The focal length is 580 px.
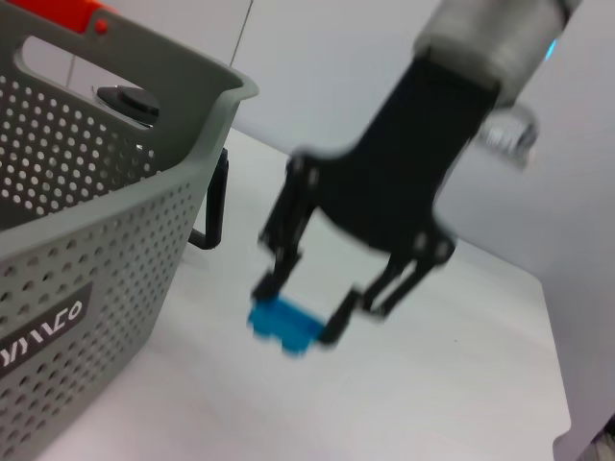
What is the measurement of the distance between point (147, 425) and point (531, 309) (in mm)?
564

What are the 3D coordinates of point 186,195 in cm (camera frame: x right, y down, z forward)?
(-6.3, -2.2, 32.3)

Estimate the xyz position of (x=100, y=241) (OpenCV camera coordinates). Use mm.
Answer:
(-82, 3, 241)

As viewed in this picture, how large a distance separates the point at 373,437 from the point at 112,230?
25.7cm

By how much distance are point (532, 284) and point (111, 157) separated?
0.652 m

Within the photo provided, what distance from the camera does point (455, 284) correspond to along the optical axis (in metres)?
0.731

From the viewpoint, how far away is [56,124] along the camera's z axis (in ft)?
1.354

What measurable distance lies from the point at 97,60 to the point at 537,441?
45.1cm

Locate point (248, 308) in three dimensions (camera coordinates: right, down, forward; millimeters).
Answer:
(-45, 63, 498)

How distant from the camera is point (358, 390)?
45.7cm

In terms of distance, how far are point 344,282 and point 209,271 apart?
0.158 m

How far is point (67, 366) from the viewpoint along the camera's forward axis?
0.889ft

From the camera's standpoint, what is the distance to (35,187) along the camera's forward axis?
43.1 centimetres

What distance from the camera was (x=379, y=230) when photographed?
29.4 cm

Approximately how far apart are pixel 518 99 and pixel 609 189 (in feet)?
0.592

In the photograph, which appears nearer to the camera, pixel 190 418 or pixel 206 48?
pixel 190 418

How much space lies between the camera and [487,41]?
261 mm

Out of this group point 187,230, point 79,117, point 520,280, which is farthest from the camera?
point 520,280

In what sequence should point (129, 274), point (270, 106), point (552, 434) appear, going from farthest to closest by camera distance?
1. point (270, 106)
2. point (552, 434)
3. point (129, 274)

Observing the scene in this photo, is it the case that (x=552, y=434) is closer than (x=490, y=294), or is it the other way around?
(x=552, y=434)

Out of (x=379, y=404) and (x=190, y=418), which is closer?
(x=190, y=418)

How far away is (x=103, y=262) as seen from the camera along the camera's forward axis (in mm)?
254

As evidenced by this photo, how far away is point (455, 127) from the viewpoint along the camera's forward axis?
27.7cm
